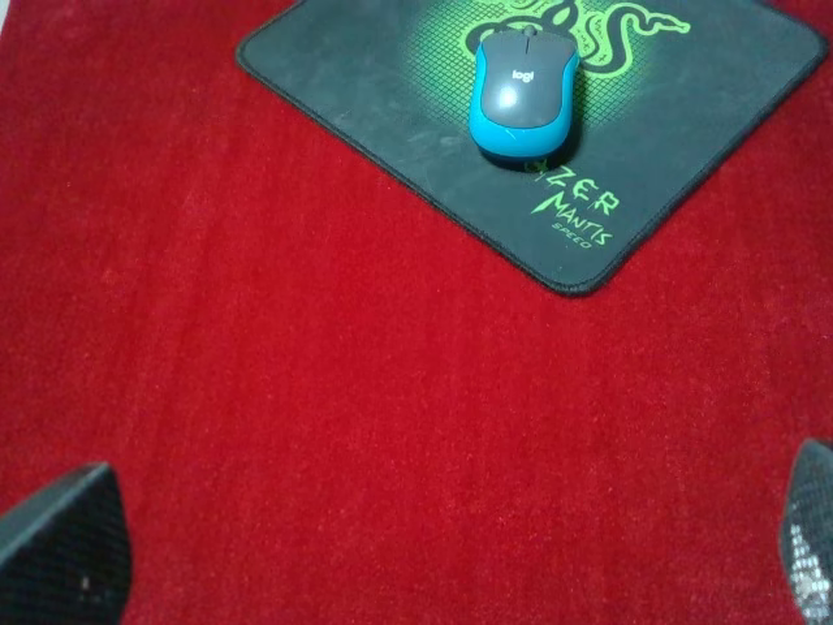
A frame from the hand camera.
Prompt: Is the mouse's width under 3 centimeters?
Response: no

